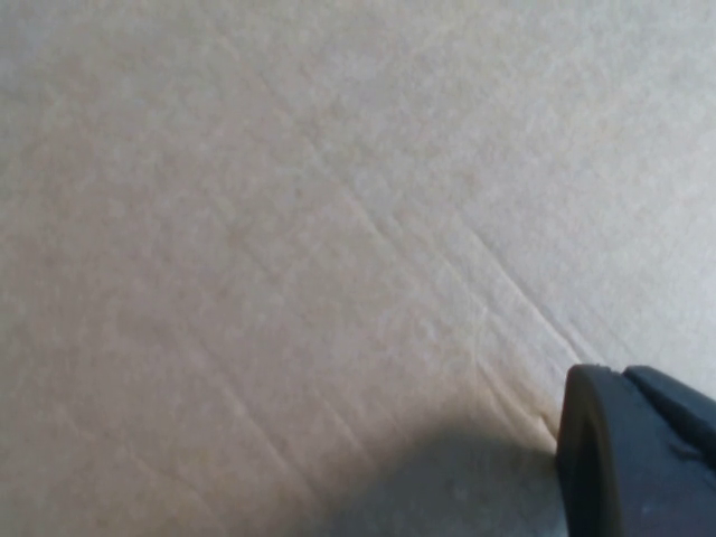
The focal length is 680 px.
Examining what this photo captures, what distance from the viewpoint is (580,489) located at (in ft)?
0.342

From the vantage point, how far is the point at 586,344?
0.425ft

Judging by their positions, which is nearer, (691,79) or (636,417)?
(636,417)

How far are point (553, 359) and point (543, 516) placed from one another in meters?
0.028

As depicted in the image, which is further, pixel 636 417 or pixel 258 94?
pixel 258 94

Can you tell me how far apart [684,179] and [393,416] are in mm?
77

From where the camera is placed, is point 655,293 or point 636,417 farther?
point 655,293

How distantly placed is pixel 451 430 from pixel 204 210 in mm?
61

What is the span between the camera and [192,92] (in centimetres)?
13.4

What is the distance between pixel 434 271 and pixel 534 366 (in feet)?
0.084

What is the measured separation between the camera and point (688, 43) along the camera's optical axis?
0.487ft

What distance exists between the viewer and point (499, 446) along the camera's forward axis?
0.407ft

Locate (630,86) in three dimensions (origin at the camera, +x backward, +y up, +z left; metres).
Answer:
(-0.144, 0.039, -0.057)

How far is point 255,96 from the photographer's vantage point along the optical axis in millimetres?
135

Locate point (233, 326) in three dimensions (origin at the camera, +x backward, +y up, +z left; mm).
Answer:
(-124, -9, 23)

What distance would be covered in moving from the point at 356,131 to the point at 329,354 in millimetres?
45

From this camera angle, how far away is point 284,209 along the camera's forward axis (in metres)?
0.130

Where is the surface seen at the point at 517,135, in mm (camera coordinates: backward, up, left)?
(-139, 28, -32)

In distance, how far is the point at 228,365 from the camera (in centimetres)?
12.2

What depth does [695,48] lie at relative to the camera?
148 millimetres

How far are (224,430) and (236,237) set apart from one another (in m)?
0.035
